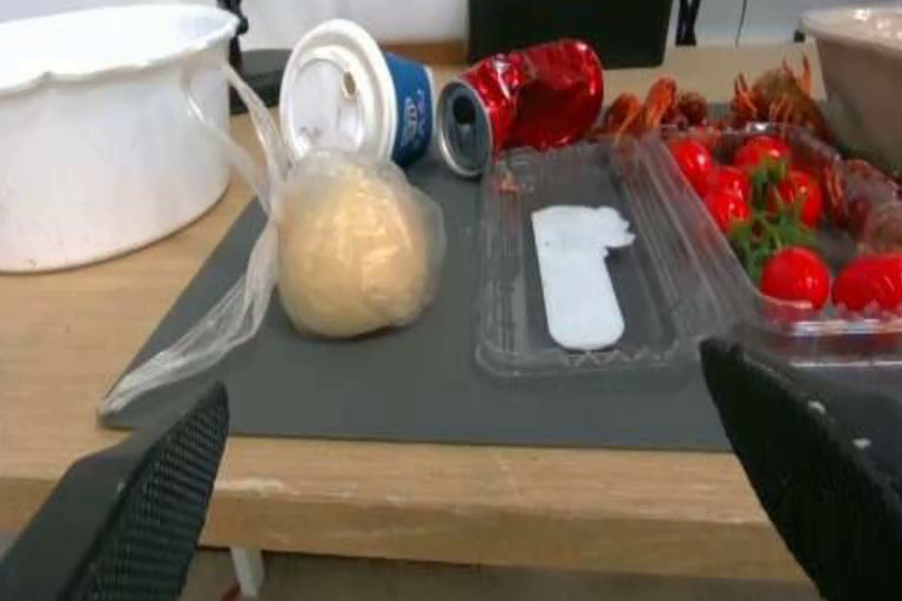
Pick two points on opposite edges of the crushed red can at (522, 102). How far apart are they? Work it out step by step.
Actual span ~ 14.0 cm
Edges: (437, 132), (602, 74)
Apparent span = sqrt((602 - 437)**2 + (132 - 74)**2) = 175 px
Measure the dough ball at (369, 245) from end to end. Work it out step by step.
Actual span ~ 7.9 cm
Edges: (280, 245), (439, 245)
Apparent span = 439 - 280 = 159 px
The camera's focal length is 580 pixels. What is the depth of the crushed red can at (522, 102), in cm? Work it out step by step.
Distance from the camera = focal length * actual span / apparent span = 580 * 14.0 / 175 = 46.4 cm
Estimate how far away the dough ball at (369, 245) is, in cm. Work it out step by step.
Distance from the camera = focal length * actual span / apparent span = 580 * 7.9 / 159 = 28.8 cm
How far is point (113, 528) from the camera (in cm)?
8.1
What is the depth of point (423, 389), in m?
0.250
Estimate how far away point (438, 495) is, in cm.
20.8
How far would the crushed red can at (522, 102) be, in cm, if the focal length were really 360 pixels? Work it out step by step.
Distance from the camera = focal length * actual span / apparent span = 360 * 14.0 / 175 = 28.8 cm
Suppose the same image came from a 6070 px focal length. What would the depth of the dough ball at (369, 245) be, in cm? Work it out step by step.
Distance from the camera = focal length * actual span / apparent span = 6070 * 7.9 / 159 = 301.6 cm
